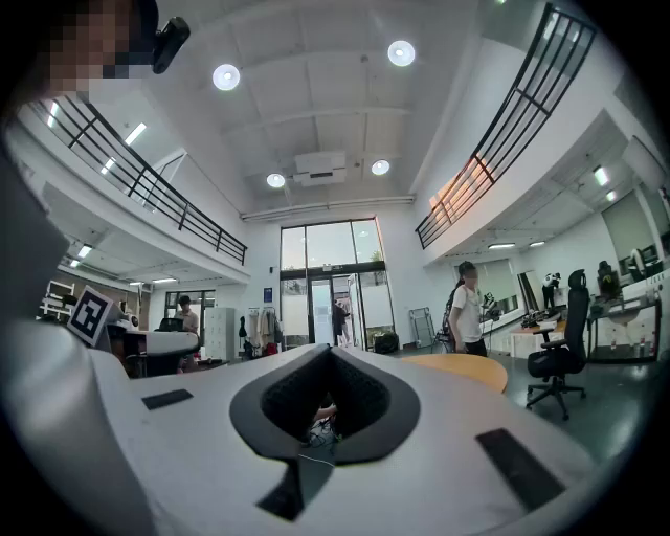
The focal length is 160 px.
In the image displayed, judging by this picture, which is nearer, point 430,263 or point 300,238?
point 430,263

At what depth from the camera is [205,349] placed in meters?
3.675

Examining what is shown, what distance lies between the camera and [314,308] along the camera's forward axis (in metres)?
4.503

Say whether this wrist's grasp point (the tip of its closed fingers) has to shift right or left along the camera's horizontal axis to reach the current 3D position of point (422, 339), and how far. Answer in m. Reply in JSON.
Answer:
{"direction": "right", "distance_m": 2.434}

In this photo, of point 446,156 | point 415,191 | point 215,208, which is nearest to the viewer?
point 446,156

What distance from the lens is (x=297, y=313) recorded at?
14.728 feet

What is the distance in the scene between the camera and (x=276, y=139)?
347.6 centimetres

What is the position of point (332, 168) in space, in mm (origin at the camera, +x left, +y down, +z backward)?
(-17, -2655, -3821)

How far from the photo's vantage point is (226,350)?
365.0cm

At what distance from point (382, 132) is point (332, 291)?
481.0 centimetres

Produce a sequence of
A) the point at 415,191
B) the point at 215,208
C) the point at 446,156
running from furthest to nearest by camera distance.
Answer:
the point at 415,191, the point at 215,208, the point at 446,156

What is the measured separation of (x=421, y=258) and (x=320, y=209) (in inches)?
136.44

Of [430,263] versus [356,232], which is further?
[356,232]

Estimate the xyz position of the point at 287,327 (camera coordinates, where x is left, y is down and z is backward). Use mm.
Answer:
(1309, 1777, -4401)

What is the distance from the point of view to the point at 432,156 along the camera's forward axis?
3.081 meters

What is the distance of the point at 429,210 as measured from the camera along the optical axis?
3.856m

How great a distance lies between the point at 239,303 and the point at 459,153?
22.288 feet

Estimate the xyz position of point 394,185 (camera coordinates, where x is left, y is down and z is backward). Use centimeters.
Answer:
(-219.2, -285.8, -497.7)

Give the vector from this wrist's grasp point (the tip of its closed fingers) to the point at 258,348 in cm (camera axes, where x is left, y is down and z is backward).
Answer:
(194.0, 209.3, -358.0)

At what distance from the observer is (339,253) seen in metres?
4.909

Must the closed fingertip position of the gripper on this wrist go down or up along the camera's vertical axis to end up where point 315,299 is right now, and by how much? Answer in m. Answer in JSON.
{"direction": "down", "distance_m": 0.917}

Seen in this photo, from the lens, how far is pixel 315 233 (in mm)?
5157

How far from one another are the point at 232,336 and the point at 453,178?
22.950 ft

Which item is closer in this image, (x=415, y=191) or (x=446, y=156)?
(x=446, y=156)

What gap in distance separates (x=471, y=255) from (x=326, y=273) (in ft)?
16.210

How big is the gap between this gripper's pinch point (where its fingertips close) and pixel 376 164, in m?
4.518

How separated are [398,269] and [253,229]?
4.888m
